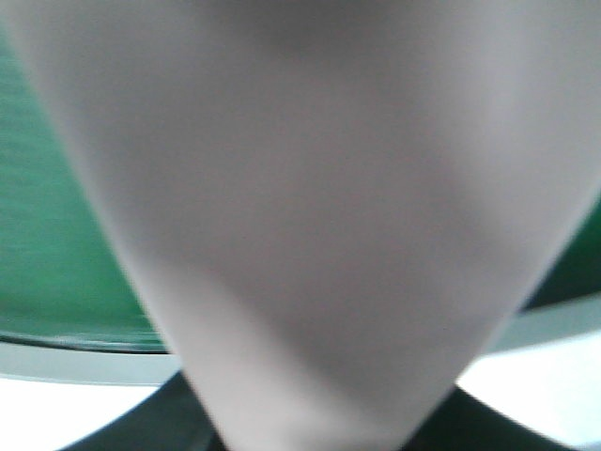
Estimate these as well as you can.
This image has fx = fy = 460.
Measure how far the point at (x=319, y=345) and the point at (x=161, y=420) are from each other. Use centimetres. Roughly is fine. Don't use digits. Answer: three centimetres
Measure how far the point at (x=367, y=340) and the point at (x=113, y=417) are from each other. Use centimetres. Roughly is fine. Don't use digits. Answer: fourteen centimetres
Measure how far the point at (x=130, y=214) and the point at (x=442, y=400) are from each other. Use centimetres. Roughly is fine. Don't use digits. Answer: six centimetres
